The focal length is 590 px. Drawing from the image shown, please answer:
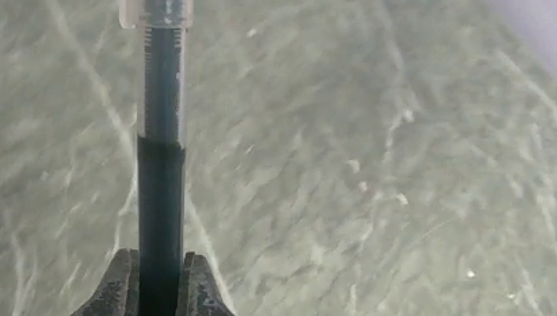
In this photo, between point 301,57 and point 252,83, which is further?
point 301,57

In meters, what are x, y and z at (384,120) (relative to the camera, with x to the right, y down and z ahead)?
(0.074, -0.027, 0.440)

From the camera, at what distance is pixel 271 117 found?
38.7cm

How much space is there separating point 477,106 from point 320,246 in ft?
0.728

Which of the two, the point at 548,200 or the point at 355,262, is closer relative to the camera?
the point at 355,262

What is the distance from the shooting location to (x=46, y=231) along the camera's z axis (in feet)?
0.907

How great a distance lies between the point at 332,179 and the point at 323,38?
119 millimetres

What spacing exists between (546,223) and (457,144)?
93 mm

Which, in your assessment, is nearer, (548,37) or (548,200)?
(548,200)

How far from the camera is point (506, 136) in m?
0.506

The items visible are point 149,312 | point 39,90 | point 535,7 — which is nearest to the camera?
point 149,312

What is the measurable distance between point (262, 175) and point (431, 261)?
129 millimetres

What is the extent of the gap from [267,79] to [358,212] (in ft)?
0.350

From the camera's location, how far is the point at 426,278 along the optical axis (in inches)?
15.33

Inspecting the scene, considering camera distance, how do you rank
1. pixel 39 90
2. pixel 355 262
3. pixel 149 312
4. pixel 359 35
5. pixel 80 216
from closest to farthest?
pixel 149 312, pixel 80 216, pixel 39 90, pixel 355 262, pixel 359 35

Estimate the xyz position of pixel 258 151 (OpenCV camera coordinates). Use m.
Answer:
(-0.014, -0.004, 0.368)

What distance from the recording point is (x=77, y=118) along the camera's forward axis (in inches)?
12.38

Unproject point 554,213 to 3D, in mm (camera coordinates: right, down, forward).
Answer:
(214, 45, 490)

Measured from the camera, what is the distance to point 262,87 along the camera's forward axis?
395 millimetres

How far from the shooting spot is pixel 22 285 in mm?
258

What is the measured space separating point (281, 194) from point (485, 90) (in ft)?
0.813

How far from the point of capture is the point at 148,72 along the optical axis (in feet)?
0.391

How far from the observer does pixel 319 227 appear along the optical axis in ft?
1.197
